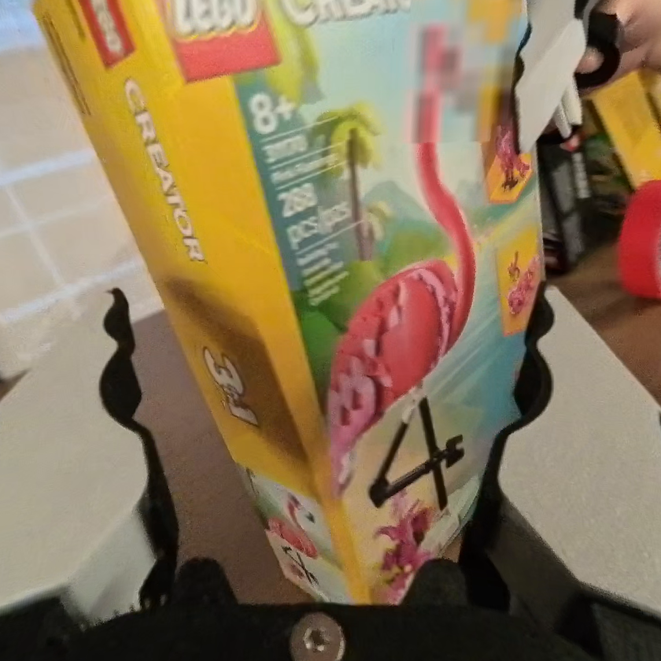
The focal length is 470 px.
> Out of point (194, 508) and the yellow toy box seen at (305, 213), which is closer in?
the yellow toy box seen at (305, 213)
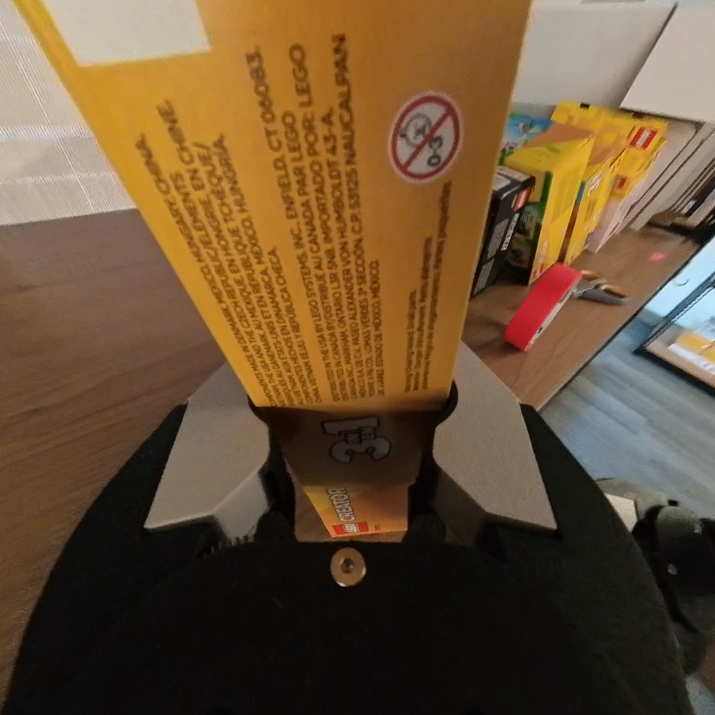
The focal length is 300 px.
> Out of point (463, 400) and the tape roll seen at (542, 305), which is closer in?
point (463, 400)
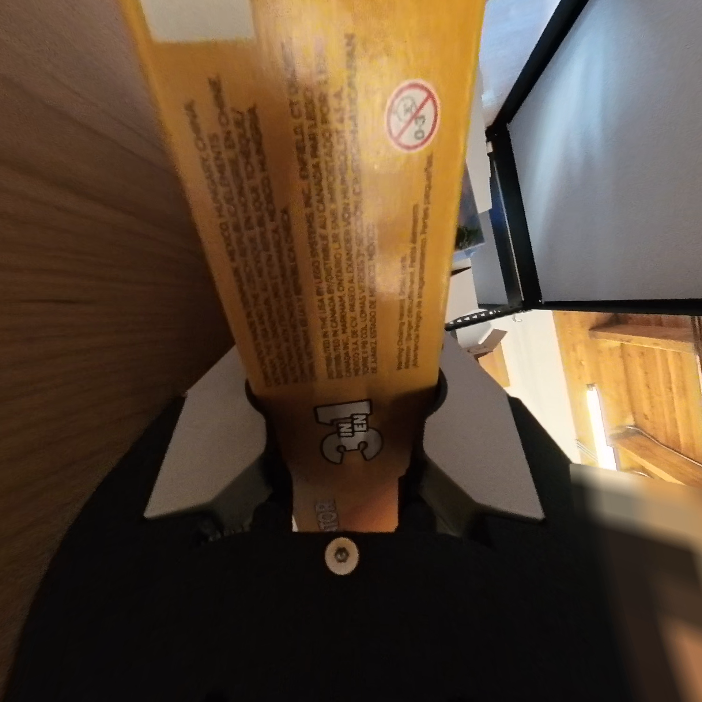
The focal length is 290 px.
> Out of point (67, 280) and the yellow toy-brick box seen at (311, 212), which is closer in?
the yellow toy-brick box seen at (311, 212)
